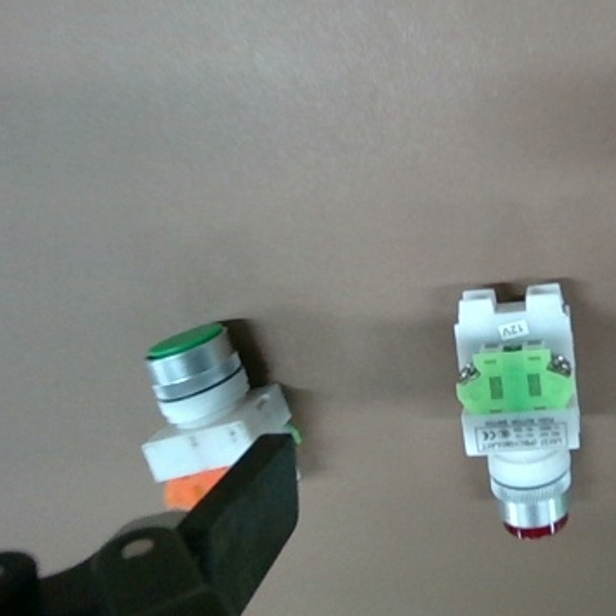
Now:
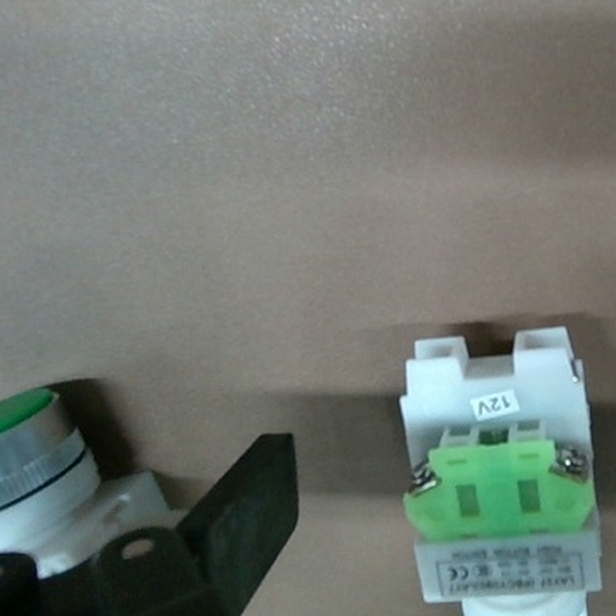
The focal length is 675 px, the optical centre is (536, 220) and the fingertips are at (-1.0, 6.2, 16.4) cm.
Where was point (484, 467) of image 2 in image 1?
[507, 365]
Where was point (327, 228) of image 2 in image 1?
[405, 220]
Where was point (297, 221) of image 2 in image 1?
[387, 215]
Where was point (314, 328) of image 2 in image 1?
[395, 285]
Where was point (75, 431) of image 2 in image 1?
[235, 352]
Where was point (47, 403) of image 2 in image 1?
[219, 332]
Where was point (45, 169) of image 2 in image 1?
[226, 178]
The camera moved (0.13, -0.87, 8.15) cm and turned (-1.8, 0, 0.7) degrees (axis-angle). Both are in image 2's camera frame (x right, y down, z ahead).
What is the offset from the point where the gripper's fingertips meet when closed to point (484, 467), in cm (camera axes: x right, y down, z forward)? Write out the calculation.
Same point in image 1: (507, 365)
Lens distortion: small
Corrected for the turn = (507, 365) rotated by (1.8, 0, -0.7) degrees = (509, 343)
Disparity in y = 343 − 467 = -124 px
Pixels from centre = 343 − 220 = 123 px
Depth = (focal length × move down − pixels from centre × move ahead) ÷ disparity = (675 × (-0.87) − 123 × 8.15) ÷ (-124) = (-587.25 − 1002.45) ÷ (-124) = -1589.7 ÷ (-124) = 12.8 cm
Right of the camera = (x − centre x) × depth ÷ focal length = (484 − 536) × 12.8 ÷ 675 = -1.0 cm
Down from the camera = (y − centre y) × depth ÷ focal length = (467 − 220) × 12.8 ÷ 675 = 4.7 cm
Offset = (right, down, depth) − fingertips = (-1.0, 4.7, 12.8) − (-1.0, 6.2, 16.4) = (0.0, -1.5, -3.6) cm
Would the fingertips close on that exact spot? no
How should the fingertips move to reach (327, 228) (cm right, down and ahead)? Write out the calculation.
Same point in image 1: (405, 220)
Lens distortion: small
Corrected for the turn = (405, 220) rotated by (1.8, 0, -0.7) degrees = (405, 200)
Disparity in x = 405 − 327 = 78 px
Pixels from centre = 405 − 536 = -131 px
Depth = (focal length × move right − pixels from centre × move ahead) ÷ disparity = (675 × 0.13 − (-131) × 8.15) ÷ 78 = (87.75 − (-1067.65)) ÷ 78 = 1155.4 ÷ 78 = 14.8 cm
Right of the camera = (x − centre x) × depth ÷ focal length = (327 − 536) × 14.8 ÷ 675 = -4.6 cm
Down from the camera = (y − centre y) × depth ÷ focal length = (228 − 220) × 14.8 ÷ 675 = 0.2 cm
Offset = (right, down, depth) − fingertips = (-4.6, 0.2, 14.8) − (-1.0, 6.2, 16.4) = (-3.6, -6.0, -1.6) cm
Would the fingertips close on that exact spot? no
